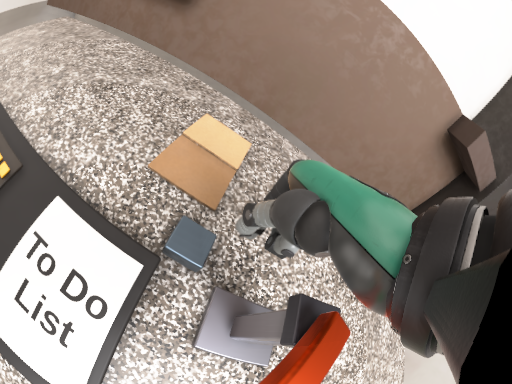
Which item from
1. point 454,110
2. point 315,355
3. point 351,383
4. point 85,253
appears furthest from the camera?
point 454,110

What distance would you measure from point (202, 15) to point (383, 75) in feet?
1.957

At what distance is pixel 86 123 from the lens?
0.745ft

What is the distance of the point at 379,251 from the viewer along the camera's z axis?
61mm

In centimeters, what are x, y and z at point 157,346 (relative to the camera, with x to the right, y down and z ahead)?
(-10.2, 15.9, 14.4)

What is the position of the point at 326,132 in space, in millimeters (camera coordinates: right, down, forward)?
(240, -202, 629)

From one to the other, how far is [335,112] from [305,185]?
568 mm

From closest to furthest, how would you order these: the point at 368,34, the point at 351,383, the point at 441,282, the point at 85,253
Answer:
the point at 441,282 < the point at 85,253 < the point at 351,383 < the point at 368,34

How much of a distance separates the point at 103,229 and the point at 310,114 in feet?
2.058

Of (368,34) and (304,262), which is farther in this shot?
(368,34)

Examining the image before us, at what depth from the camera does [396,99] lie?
48.0 cm

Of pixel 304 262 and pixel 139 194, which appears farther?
pixel 304 262

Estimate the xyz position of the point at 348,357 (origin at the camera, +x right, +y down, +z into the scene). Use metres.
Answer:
(0.170, 0.304, 0.249)

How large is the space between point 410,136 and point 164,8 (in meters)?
0.973

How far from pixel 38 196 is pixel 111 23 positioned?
86.4cm

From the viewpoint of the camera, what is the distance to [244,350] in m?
0.180

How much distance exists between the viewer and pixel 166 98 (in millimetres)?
370

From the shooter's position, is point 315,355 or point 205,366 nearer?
point 315,355

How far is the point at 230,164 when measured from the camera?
34.9cm

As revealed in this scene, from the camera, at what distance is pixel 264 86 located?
57.8 cm

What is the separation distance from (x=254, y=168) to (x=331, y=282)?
10.74 inches

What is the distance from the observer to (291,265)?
31.0cm

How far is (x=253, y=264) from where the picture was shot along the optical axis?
0.273m
